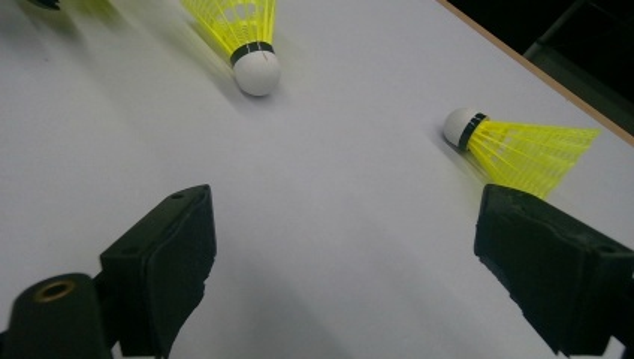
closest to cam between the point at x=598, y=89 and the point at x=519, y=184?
The point at x=519, y=184.
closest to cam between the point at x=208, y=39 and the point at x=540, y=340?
The point at x=540, y=340.
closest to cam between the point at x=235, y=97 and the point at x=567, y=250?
The point at x=567, y=250.
